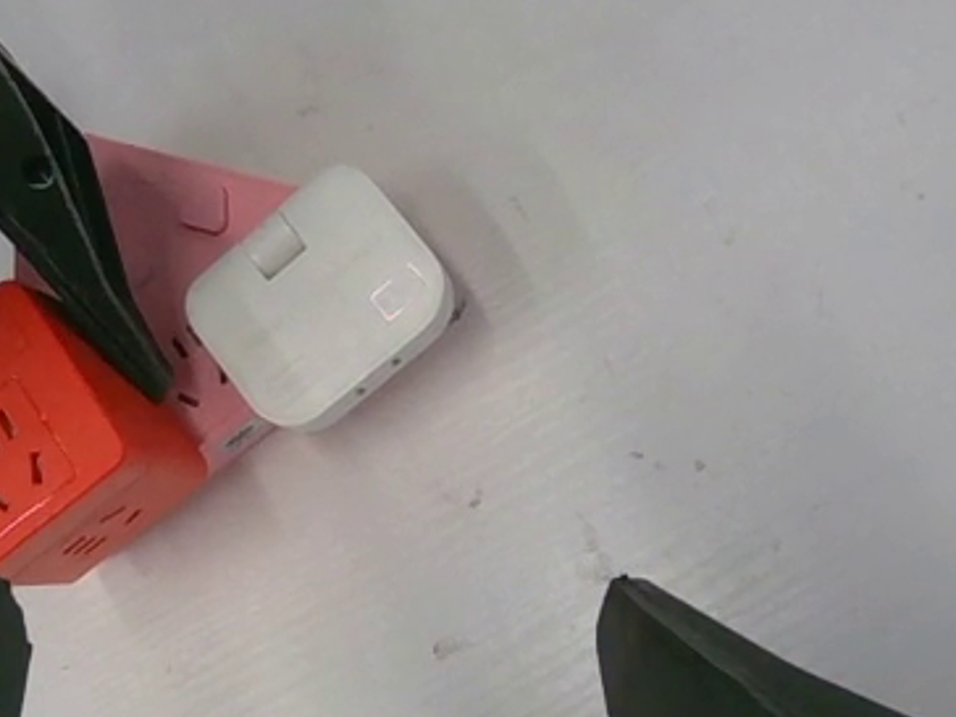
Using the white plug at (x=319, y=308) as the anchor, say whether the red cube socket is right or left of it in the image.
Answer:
left
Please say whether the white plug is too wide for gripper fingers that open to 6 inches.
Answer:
no
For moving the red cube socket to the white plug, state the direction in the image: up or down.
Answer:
up
